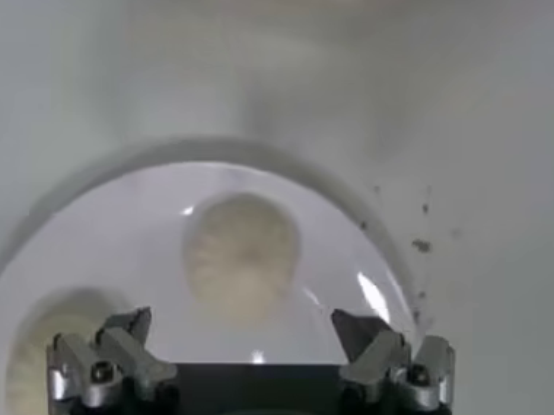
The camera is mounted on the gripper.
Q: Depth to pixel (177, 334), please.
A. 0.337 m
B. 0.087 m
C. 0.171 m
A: A. 0.337 m
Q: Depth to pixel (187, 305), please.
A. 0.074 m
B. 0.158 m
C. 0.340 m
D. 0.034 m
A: C. 0.340 m
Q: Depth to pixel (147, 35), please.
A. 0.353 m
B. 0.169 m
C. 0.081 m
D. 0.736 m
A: A. 0.353 m
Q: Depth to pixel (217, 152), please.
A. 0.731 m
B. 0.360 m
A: B. 0.360 m
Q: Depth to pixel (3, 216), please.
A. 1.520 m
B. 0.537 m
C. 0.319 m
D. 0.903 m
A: C. 0.319 m
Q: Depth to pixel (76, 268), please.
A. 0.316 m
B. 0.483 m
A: A. 0.316 m
